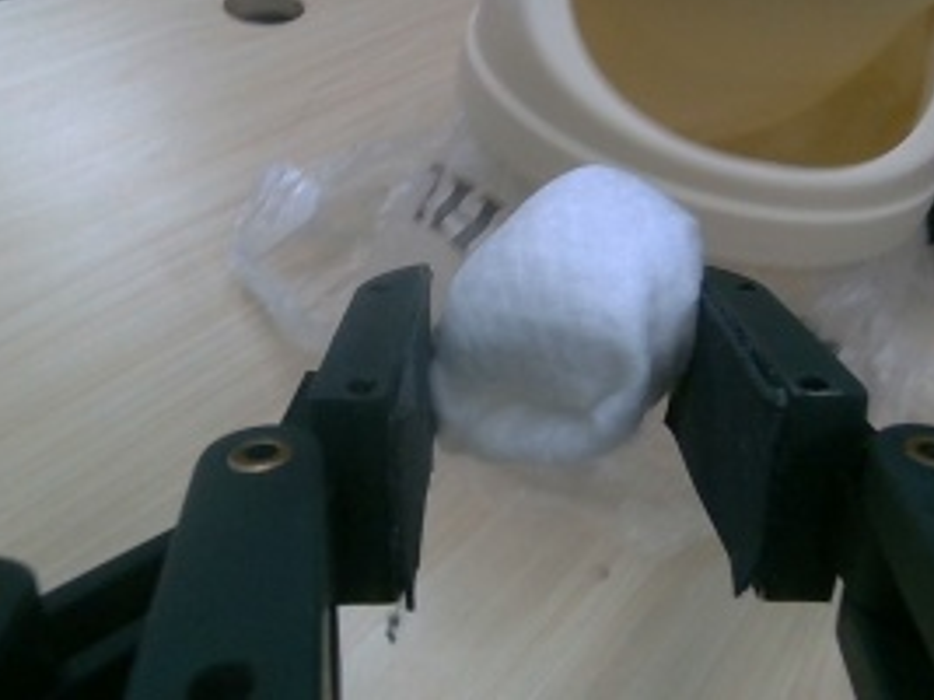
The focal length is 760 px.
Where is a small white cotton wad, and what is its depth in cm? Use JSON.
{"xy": [571, 295], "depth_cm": 8.8}
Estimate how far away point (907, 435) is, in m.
0.07
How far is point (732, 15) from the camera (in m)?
0.19
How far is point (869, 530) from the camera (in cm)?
7.1
